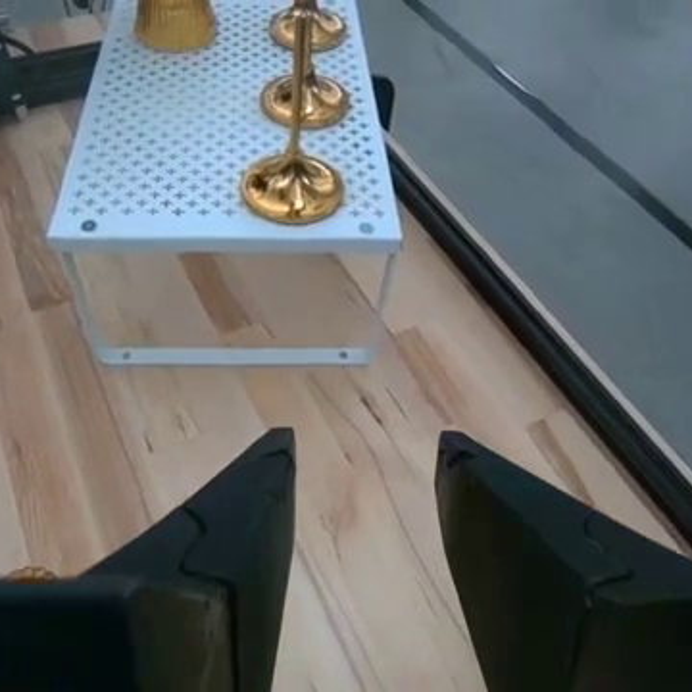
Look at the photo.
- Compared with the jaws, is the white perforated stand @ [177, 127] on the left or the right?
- left
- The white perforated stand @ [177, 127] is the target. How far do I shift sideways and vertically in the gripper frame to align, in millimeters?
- left by 105 mm / up by 48 mm
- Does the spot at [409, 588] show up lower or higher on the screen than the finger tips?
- lower
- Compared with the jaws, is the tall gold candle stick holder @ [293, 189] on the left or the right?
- left
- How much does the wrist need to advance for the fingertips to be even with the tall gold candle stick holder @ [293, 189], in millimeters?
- ~310 mm
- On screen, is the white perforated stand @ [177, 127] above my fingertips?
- yes
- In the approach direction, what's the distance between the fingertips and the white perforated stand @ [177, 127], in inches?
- ~14.9 in
